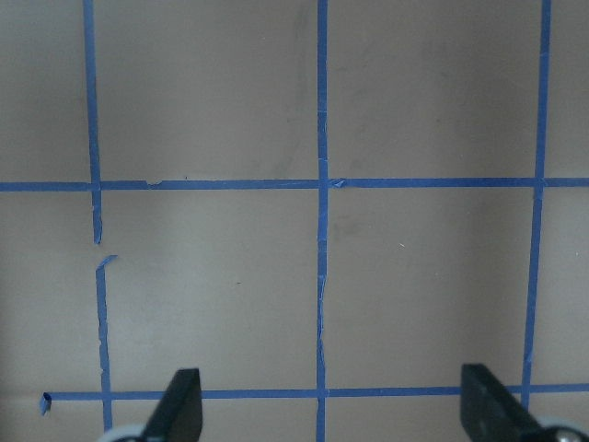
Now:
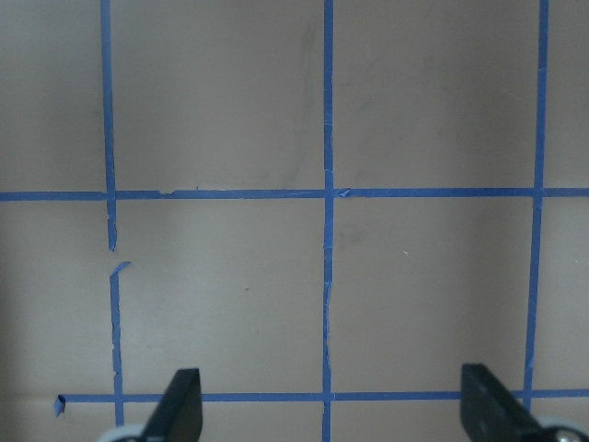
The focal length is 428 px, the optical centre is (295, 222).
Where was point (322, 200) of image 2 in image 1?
[316, 190]
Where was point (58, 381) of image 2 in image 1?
[43, 379]
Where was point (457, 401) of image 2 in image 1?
[456, 399]
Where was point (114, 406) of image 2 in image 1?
[102, 404]
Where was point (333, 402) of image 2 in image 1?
[328, 399]
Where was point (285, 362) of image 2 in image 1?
[278, 358]
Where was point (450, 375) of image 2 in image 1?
[448, 369]
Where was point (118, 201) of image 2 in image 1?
[103, 191]
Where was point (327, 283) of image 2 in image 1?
[321, 276]
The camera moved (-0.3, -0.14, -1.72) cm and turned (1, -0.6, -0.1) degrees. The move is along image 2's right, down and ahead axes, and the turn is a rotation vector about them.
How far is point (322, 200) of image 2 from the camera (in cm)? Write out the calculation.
Match in image 1: (316, 190)
Lens distortion: small
Corrected for the turn = (316, 190) rotated by (-1, 0.6, 0.1) degrees = (321, 198)
Parallax in y = 198 - 200 = -2 px, too small to triangulate
Depth ≈ 48.0 cm
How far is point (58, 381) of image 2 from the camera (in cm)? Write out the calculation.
Match in image 1: (43, 379)
Lens distortion: small
Corrected for the turn = (43, 379) rotated by (-1, 0.6, 0.1) degrees = (47, 386)
Parallax in x = 47 - 58 = -11 px
Pixels from centre = 47 - 295 = -248 px
Depth = (focal length · move right - pixels from centre · move ahead) / parallax = (428 · (-0.3) - (-248) · (-1.72)) / (-11) = (-128.4 - 426.56) / (-11) = -554.96 / (-11) = 50.5 cm
